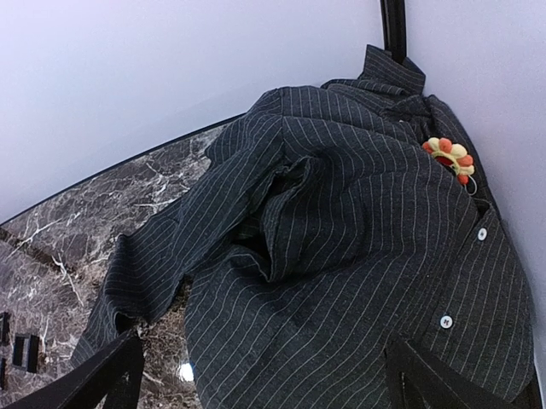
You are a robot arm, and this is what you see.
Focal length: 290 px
- Please say if the brooch located at (450, 156) is on the left or right of the tool.
- Right.
- If the end effector travels 0.45 meters straight along where it's pointed, does it stop short of the brooch located at (450, 156)?
- No.
- In the wrist-mounted camera's frame, is an up or a down shift needed to point at the brooch located at (450, 156)?
- Up.
